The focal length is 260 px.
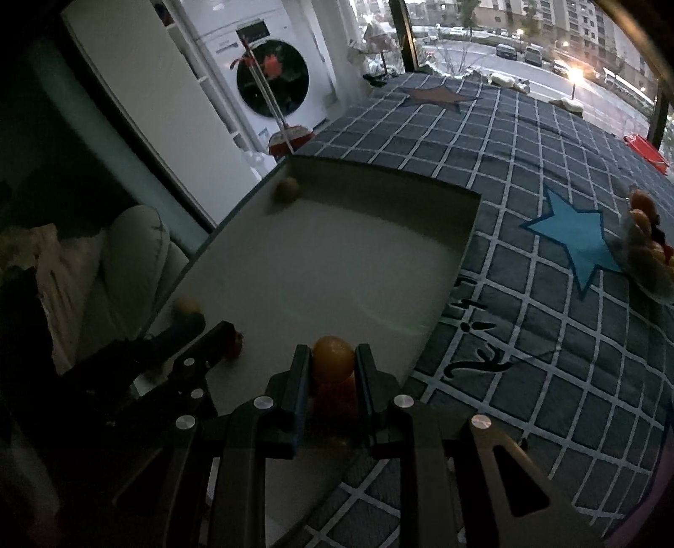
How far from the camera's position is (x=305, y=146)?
1.080 ft

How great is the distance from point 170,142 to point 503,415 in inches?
38.46

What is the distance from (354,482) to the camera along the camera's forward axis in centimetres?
12.7

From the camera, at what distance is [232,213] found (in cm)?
24.0

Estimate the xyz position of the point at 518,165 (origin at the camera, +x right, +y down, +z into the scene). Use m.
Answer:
(0.214, -0.138, 0.212)

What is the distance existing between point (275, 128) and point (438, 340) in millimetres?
1437

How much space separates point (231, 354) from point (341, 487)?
12.4 cm

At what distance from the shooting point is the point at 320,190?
0.845ft

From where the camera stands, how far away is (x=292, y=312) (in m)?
0.198

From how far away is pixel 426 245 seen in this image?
0.641 ft

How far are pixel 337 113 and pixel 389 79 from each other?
48.0 centimetres

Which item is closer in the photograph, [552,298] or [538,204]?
[552,298]

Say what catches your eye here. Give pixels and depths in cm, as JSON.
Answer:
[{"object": "small orange", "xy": [333, 356], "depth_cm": 10.7}]

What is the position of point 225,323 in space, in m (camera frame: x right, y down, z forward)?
(-0.071, 0.025, 0.165)

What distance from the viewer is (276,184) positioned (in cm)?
26.3

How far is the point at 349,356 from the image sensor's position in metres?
0.111

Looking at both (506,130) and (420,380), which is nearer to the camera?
(420,380)

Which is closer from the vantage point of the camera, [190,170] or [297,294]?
[297,294]
